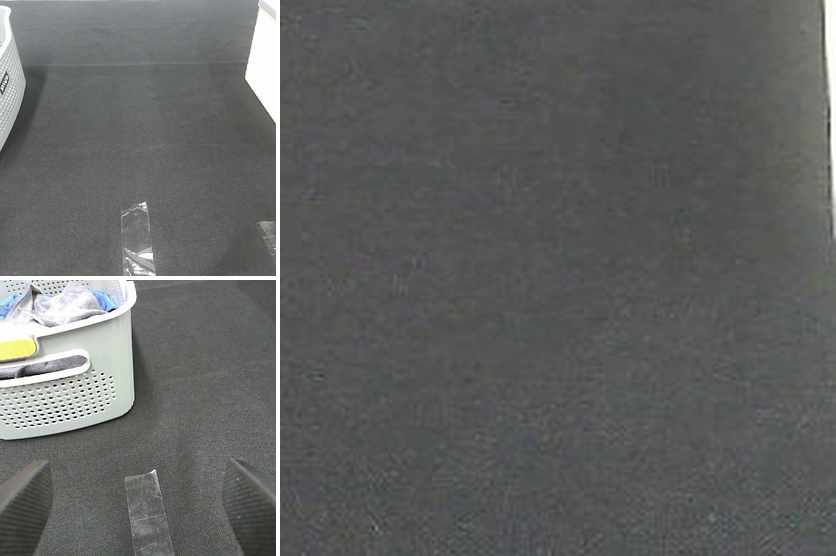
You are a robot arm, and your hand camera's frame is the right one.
I'm wondering how far the surface at (677, 408) is from the surface at (771, 411). Answer: roughly 3.1 centimeters
Nearer to camera: the surface at (723, 150), or the surface at (771, 411)? Answer: the surface at (771, 411)
depth of the surface at (677, 408) Answer: roughly 43.5 centimeters
Of the surface at (341, 510) and the surface at (498, 242), which is a longer way from the camera? Answer: the surface at (498, 242)
Say whether the surface at (647, 468) is located less than 88 centimeters from the camera that shot this. Answer: yes
Quick one: depth of the surface at (389, 318)? Answer: roughly 45.9 centimeters
